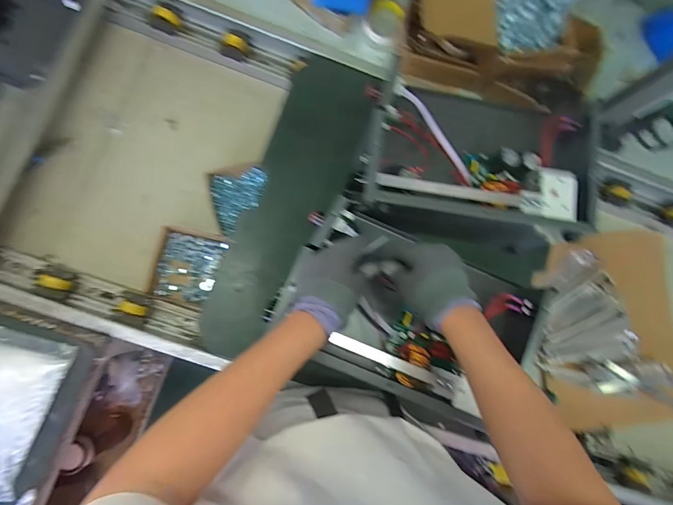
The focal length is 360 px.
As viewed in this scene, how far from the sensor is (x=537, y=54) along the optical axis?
651mm

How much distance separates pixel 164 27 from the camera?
2.379ft

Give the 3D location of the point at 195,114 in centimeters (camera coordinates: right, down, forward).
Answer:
(-29.4, -28.7, 75.3)

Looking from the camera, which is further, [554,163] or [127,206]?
[127,206]

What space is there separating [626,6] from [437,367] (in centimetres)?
92.4

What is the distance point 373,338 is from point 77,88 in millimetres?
731

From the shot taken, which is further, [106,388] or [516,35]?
[106,388]

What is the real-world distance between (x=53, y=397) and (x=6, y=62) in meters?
0.556

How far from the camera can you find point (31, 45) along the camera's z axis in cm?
61.2

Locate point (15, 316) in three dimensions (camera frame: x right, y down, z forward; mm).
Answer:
(-535, 107, 602)

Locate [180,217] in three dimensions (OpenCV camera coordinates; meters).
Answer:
(-0.318, -0.070, 0.736)

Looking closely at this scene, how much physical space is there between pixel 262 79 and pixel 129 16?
0.277 metres

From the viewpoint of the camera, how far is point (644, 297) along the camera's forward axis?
0.914 meters

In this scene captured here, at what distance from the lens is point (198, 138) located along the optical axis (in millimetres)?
751

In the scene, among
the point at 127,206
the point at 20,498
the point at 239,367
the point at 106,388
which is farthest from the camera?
the point at 106,388

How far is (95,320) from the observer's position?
24.32 inches

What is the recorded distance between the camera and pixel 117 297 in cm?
66.9

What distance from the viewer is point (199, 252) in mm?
714

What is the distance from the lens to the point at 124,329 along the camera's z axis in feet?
2.024

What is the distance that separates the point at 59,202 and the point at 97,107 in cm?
20.4

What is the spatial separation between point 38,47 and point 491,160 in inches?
31.60

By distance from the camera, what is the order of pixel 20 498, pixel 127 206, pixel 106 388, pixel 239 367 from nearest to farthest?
pixel 239 367
pixel 20 498
pixel 127 206
pixel 106 388

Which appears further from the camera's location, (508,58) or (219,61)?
(219,61)
